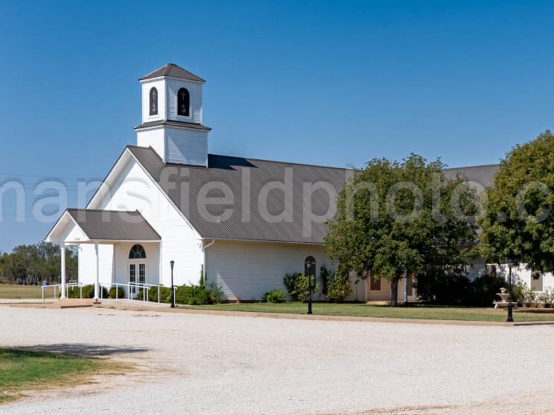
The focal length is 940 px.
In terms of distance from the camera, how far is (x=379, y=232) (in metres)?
42.6

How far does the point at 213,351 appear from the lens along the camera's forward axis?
2013 cm

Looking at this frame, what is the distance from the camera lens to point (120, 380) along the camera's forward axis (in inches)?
610

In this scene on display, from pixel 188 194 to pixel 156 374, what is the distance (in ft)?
97.8

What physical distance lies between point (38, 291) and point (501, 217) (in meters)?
39.8

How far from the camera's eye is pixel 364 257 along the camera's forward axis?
4248cm

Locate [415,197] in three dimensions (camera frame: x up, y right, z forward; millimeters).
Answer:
(473, 6223, 42174)

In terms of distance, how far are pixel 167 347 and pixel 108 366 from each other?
394 cm

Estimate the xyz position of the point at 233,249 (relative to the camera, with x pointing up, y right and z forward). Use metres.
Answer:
(-2.00, -2.06, 44.74)

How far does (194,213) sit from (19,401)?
31.3 meters

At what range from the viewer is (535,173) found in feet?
115

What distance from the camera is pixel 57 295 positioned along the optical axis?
56338mm

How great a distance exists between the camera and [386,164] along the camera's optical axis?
43433 mm

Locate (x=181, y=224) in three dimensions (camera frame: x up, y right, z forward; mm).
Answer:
(-818, -4537, 44467)

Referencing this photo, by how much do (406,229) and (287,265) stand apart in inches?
299

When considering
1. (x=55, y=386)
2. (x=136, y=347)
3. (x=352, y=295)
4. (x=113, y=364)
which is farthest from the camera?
(x=352, y=295)

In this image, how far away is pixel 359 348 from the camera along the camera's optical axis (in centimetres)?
2089

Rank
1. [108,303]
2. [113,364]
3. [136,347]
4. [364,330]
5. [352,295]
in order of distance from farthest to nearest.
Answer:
[352,295]
[108,303]
[364,330]
[136,347]
[113,364]

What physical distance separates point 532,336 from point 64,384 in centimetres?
1387

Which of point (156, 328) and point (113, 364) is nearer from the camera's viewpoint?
point (113, 364)

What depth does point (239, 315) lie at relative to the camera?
3436 cm

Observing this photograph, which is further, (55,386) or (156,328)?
(156,328)
